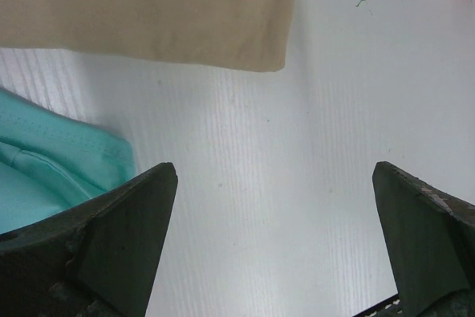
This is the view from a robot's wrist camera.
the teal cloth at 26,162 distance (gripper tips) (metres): 0.147
